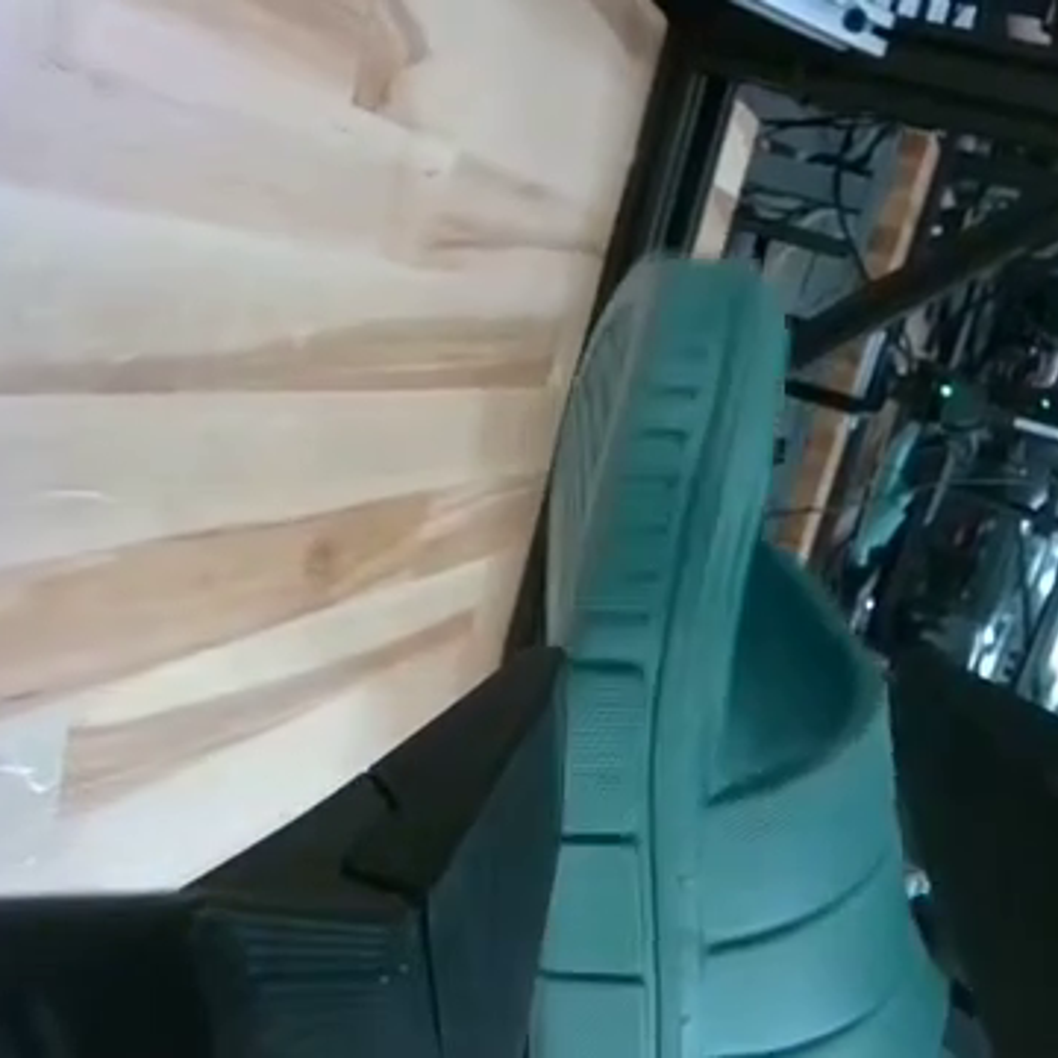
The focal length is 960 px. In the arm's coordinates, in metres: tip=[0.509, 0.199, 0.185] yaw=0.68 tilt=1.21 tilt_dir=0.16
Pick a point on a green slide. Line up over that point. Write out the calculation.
Green slide: pixel (736, 821)
Spot straight below the gripper: left of the picture
Gap right in the picture ≈ -0.004 m
Gap up in the picture ≈ -0.029 m
Picture right, in the arm's axes = (cos(yaw), sin(yaw)) = (cos(0.68), sin(0.68)) = (0.778, 0.629)
Picture up, in the arm's axes = (-sin(yaw), cos(yaw)) = (-0.629, 0.778)
Move = gap right × picture right + gap up × picture up = -0.004 × (0.778, 0.629) + (-0.029) × (-0.629, 0.778) = (0.015, -0.025) m
Goal = tip + move = (0.509, 0.199) + (0.015, -0.025) = (0.524, 0.174) m
Length of the move = √(0.015² + (-0.025)²) = 0.029 m
Lined up before the move (within 0.02 m)? 0.029 ≥ 0.02, so no
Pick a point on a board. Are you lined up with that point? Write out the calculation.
Board: pixel (168, 245)
Spot straight below the gripper: left of the picture
Gap right in the picture ≈ 0.087 m
Gap up in the picture ≈ -0.042 m
Picture right, in the arm's axes = (cos(yaw), sin(yaw)) = (cos(0.68), sin(0.68)) = (0.778, 0.629)
Picture up, in the arm's axes = (-sin(yaw), cos(yaw)) = (-0.629, 0.778)
Move = gap right × picture right + gap up × picture up = 0.087 × (0.778, 0.629) + (-0.042) × (-0.629, 0.778) = (0.094, 0.022) m
Goal = tip + move = (0.509, 0.199) + (0.094, 0.022) = (0.603, 0.221) m
Length of the move = √(0.094² + 0.022²) = 0.097 m
Lined up (within 0.02 m)? 0.097 ≥ 0.02, so no
